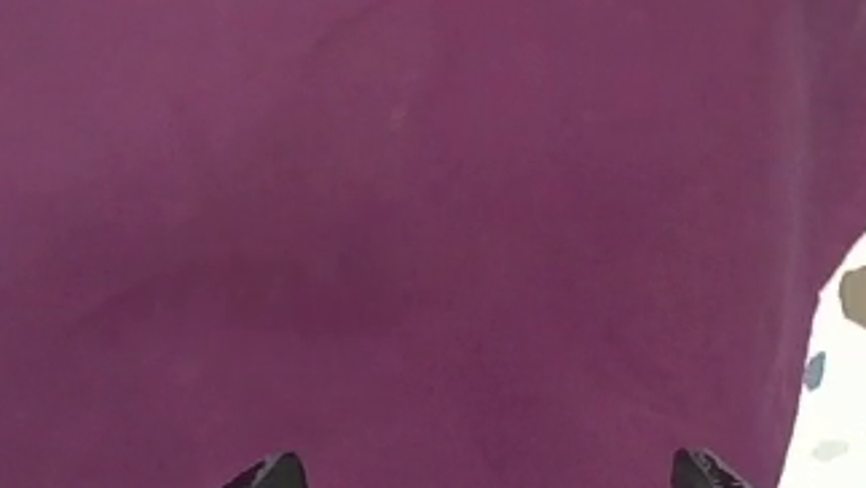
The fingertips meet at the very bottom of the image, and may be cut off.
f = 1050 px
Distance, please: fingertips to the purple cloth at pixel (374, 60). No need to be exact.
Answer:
5 in.
